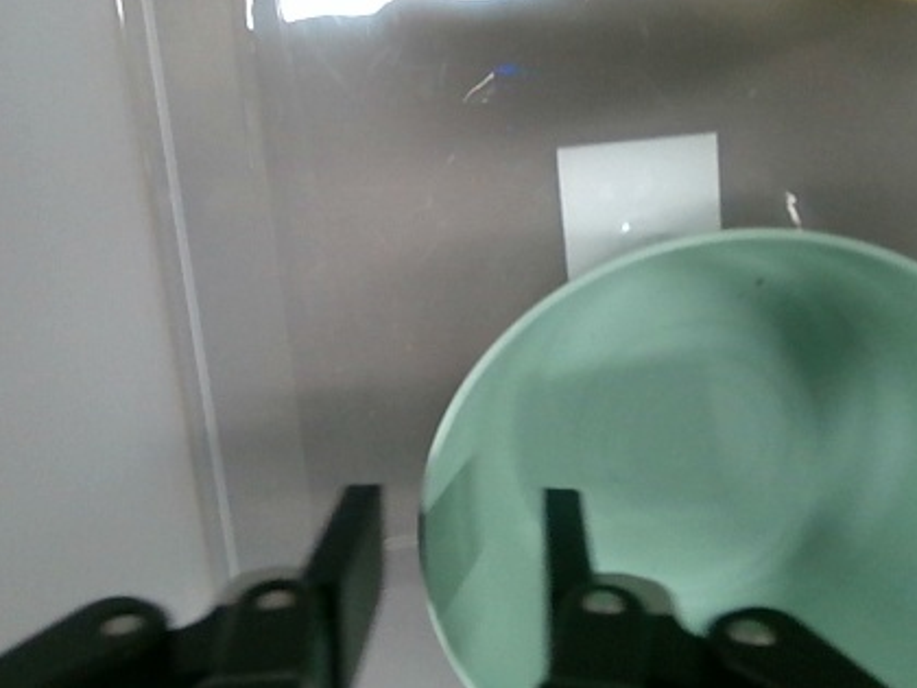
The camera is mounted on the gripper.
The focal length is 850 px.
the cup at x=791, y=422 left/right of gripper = right
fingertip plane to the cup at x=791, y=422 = 4 cm
